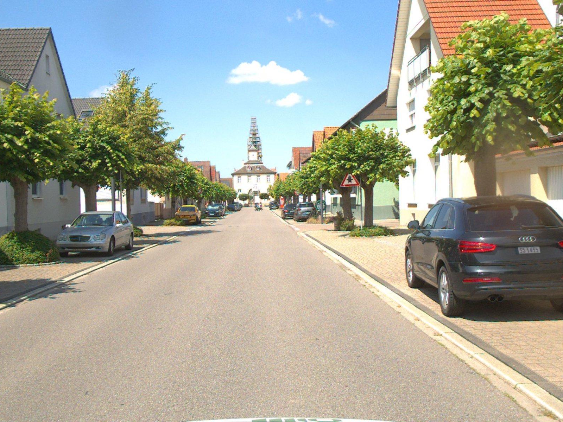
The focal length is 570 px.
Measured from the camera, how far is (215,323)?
7.48 m

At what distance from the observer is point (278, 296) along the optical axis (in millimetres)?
9637

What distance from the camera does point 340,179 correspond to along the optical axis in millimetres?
29344

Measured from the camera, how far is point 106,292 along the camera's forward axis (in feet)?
35.2

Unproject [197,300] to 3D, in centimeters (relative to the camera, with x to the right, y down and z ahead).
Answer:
(-138, 140, 935)

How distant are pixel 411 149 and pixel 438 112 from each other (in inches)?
728

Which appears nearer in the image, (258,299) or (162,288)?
(258,299)

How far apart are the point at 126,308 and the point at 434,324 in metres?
4.60

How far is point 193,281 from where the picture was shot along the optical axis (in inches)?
457

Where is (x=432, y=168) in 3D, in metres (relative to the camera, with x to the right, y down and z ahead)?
(6.95, -1.86, 26.44)

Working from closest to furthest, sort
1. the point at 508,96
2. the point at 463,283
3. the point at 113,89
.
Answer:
the point at 463,283, the point at 508,96, the point at 113,89

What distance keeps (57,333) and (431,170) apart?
2176 cm

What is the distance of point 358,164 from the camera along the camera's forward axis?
23494mm

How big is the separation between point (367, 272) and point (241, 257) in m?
4.68

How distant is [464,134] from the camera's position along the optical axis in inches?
434

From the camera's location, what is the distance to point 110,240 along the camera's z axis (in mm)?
18256

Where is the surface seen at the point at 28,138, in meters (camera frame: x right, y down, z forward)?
(-6.79, -1.87, 15.06)

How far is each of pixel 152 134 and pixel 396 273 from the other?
20121 mm

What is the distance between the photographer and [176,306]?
8.76 metres

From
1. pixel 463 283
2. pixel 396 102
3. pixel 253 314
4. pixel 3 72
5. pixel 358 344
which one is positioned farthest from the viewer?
pixel 396 102

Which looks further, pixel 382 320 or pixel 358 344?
pixel 382 320

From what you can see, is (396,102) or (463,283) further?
(396,102)

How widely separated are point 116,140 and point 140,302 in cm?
1491
